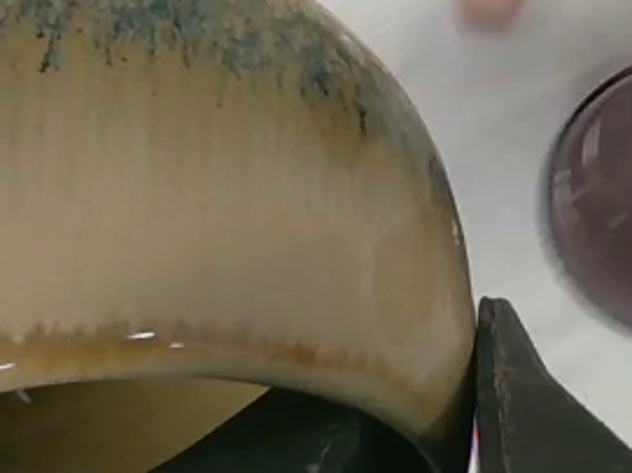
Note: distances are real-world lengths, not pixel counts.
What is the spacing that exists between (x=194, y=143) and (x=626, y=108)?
0.640 feet

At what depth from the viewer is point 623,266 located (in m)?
0.28

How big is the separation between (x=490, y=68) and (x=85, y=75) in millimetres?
267

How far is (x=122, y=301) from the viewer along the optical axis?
0.09m

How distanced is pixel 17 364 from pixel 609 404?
32.4cm

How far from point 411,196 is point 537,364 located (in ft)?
0.08

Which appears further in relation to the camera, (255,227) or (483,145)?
(483,145)

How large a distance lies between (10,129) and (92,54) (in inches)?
0.44

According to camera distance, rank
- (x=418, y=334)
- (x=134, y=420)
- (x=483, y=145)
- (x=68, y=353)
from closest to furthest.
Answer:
(x=68, y=353)
(x=418, y=334)
(x=134, y=420)
(x=483, y=145)

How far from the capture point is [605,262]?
0.28 meters

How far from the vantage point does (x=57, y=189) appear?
0.292 ft

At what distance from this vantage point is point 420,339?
0.10m

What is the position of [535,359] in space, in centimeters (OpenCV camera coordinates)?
(2.7, 1.5, 11.0)

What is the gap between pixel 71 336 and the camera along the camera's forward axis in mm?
84

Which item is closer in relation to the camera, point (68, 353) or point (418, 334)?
point (68, 353)

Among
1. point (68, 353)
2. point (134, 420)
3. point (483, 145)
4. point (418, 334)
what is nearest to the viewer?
point (68, 353)

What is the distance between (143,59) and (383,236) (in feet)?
0.10

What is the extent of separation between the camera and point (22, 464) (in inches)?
6.06

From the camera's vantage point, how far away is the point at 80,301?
8.5cm

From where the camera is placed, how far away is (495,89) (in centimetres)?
34.4

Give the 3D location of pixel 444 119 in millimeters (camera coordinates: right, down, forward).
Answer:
(50, -45, 354)

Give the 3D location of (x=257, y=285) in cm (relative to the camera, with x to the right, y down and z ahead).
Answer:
(-0.5, 0.5, 9.1)
